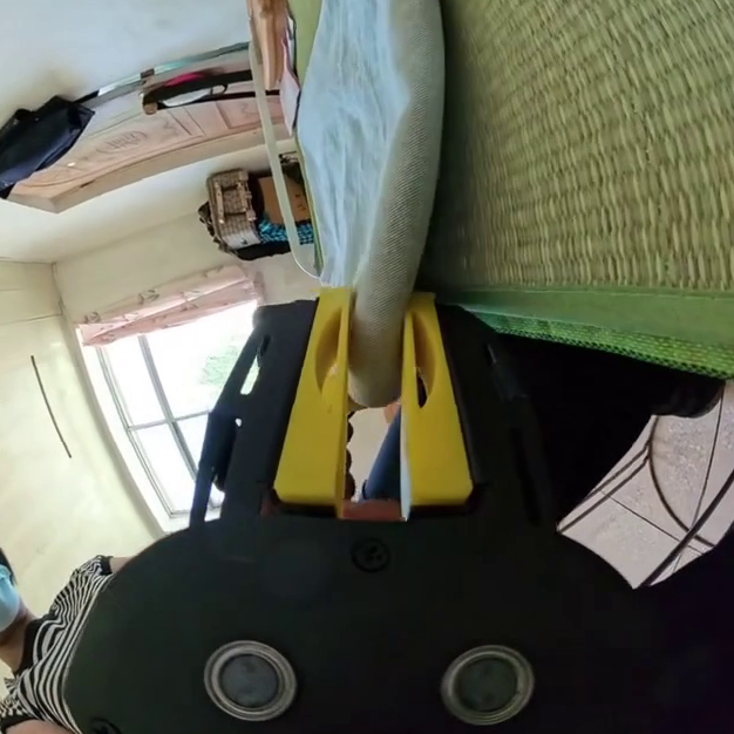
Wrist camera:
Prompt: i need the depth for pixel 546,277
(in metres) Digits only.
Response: 0.087

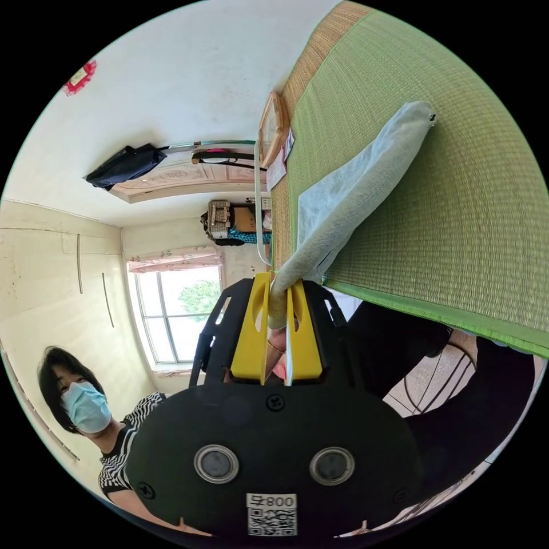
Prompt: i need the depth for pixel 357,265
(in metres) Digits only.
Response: 0.248

